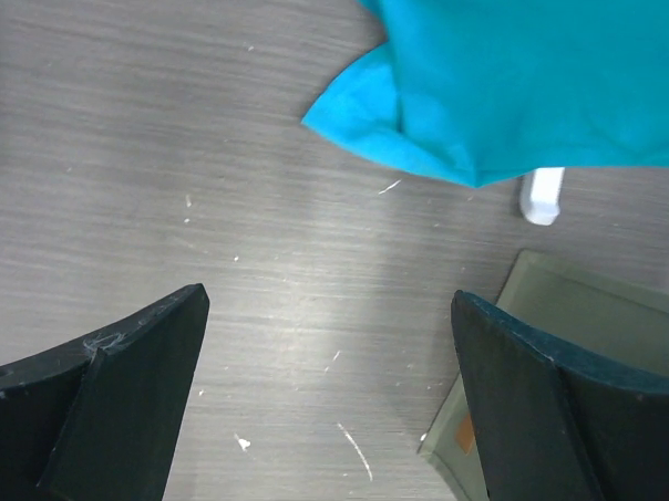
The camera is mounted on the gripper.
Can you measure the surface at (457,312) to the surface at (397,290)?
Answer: 0.288 m.
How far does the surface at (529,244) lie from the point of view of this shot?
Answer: 0.446 m.
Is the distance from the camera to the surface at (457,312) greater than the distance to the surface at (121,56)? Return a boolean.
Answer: False
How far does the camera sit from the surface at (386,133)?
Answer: 0.378 m.
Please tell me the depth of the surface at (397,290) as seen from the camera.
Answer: 0.430 m.
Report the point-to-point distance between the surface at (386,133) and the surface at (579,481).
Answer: 0.335 m.
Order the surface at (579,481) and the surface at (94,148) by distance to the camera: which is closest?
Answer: The surface at (579,481).
